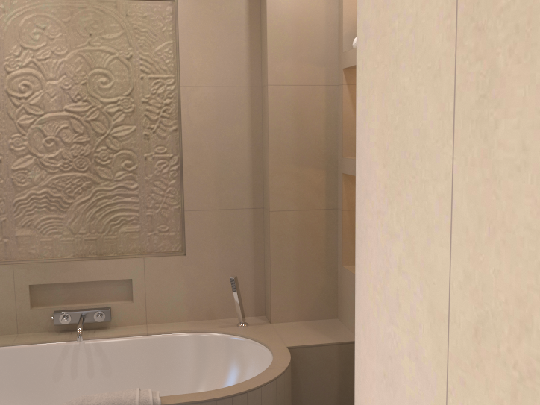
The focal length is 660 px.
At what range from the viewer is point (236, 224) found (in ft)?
11.6

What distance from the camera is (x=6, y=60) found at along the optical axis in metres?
3.27

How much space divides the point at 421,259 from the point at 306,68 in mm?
2973

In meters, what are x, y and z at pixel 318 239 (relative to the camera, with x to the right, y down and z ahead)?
(0.25, 0.19, 3.49)

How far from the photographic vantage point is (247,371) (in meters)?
3.23

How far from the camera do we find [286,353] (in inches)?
119

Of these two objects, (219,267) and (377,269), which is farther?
(219,267)

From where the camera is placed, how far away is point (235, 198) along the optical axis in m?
3.53

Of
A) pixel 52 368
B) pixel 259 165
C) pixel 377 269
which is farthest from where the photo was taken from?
pixel 259 165

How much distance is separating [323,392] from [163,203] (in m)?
1.27

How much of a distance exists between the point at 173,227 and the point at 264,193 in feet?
1.68

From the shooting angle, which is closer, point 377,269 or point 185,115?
point 377,269

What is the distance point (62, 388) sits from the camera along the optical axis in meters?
3.22

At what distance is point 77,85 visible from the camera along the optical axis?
3.34 metres

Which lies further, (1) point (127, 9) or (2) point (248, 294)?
(2) point (248, 294)

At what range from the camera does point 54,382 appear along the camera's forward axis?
127 inches

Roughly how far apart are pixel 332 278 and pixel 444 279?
3097 mm

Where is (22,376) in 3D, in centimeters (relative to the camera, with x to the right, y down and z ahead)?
(-120, 84, 321)

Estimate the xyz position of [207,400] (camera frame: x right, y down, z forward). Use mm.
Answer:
(-239, 759, 2526)

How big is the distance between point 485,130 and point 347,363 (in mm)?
2922

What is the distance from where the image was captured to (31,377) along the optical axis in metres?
3.22

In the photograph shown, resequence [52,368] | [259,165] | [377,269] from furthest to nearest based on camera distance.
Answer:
1. [259,165]
2. [52,368]
3. [377,269]

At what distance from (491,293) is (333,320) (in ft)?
10.5
